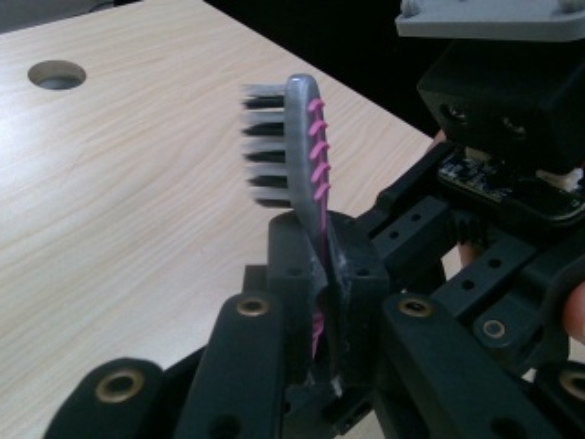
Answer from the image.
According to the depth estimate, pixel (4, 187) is 27.7 cm from the camera.
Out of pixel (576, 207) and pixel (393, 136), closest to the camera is pixel (576, 207).
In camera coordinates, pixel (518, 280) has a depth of 11.5 cm.
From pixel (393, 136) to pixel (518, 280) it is 35.4 cm.
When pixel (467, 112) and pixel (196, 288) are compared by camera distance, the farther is pixel (196, 288).
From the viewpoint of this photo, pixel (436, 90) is 13.5 cm away.
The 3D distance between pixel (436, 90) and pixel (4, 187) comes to 29.5 cm.
